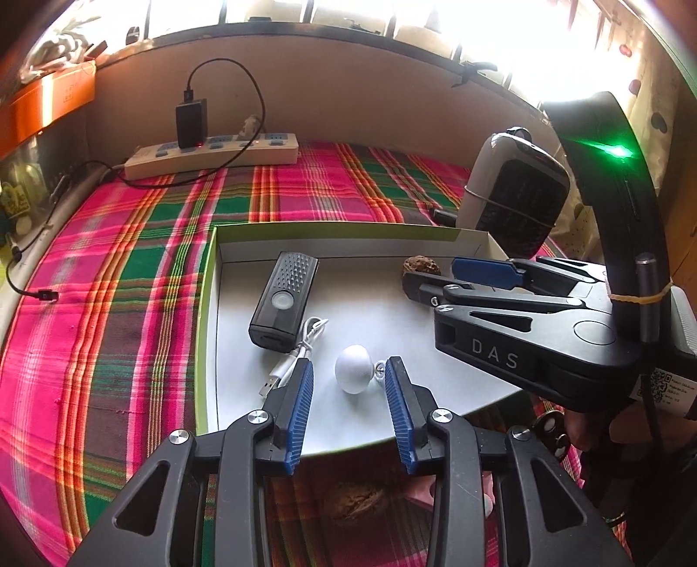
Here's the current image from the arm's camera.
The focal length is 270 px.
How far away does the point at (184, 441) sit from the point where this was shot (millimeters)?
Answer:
Roughly 61mm.
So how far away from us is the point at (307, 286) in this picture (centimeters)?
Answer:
The depth is 16.1cm.
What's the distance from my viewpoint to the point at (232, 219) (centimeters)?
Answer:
Around 22.6cm.
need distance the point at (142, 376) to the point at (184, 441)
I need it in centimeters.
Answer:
approx 9.6cm
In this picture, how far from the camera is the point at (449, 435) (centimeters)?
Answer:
Depth: 6.7cm.
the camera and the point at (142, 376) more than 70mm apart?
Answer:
Yes.
